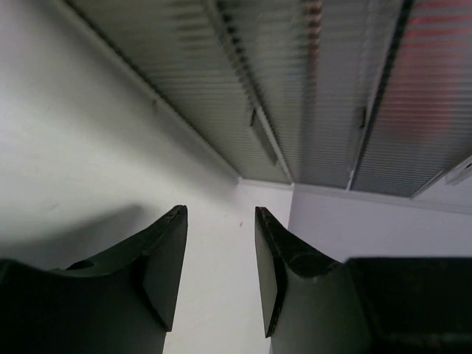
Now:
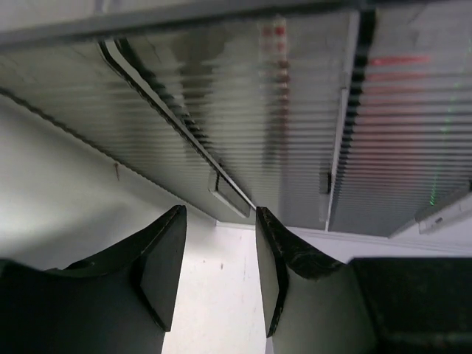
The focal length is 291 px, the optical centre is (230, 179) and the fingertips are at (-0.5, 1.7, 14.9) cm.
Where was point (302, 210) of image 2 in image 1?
[328, 161]
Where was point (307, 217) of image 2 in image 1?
[330, 172]
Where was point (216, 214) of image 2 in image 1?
[241, 168]
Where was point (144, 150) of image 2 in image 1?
[184, 84]
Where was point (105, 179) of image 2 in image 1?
[144, 114]
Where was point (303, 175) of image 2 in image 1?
[337, 113]
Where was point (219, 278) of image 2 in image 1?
[238, 236]
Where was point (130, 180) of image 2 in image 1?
[166, 120]
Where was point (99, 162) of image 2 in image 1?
[141, 95]
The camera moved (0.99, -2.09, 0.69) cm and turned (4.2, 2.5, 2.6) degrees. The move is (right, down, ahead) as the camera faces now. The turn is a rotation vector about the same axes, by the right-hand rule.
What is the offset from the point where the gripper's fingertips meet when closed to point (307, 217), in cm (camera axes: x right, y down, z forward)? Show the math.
Same point in image 1: (330, 172)
Lens distortion: small
Without the rotation = (330, 172) rotated by (-4.2, -2.5, -2.6) degrees = (316, 189)
Disparity in y = 189 - 217 = -28 px
Pixels from centre = 189 - 179 = 10 px
Depth = (focal length × move down - pixels from centre × move ahead) / disparity = (291 × (-2.09) - 10 × 0.69) / (-28) = (-608.19 - 6.9) / (-28) = -615.09 / (-28) = 22.0 cm
Right of the camera = (x - centre x) × depth / focal length = (307 - 230) × 22.0 / 291 = 5.8 cm
Down from the camera = (y - centre y) × depth / focal length = (217 - 179) × 22.0 / 291 = 2.9 cm
From the fingertips = (right, down, depth) - fingertips = (5.8, 2.9, 22.0) - (-0.5, 1.7, 14.9) = (6.3, 1.2, 7.1) cm
Is that point where the fingertips would close? no
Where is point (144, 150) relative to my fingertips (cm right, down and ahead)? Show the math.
Same point in image 1: (184, 84)
Lens distortion: small
Without the rotation = (184, 84) rotated by (-4.2, -2.5, -2.6) degrees = (168, 109)
Disparity in y = 109 - 150 = -41 px
Pixels from centre = 109 - 179 = -70 px
Depth = (focal length × move down - pixels from centre × move ahead) / disparity = (291 × (-2.09) - (-70) × 0.69) / (-41) = (-608.19 - (-48.3)) / (-41) = -559.89 / (-41) = 13.7 cm
Right of the camera = (x - centre x) × depth / focal length = (144 - 230) × 13.7 / 291 = -4.0 cm
Down from the camera = (y - centre y) × depth / focal length = (150 - 179) × 13.7 / 291 = -1.4 cm
From the fingertips = (right, down, depth) - fingertips = (-4.0, -1.4, 13.7) - (-0.5, 1.7, 14.9) = (-3.5, -3.1, -1.2) cm
Is that point where the fingertips would close? no
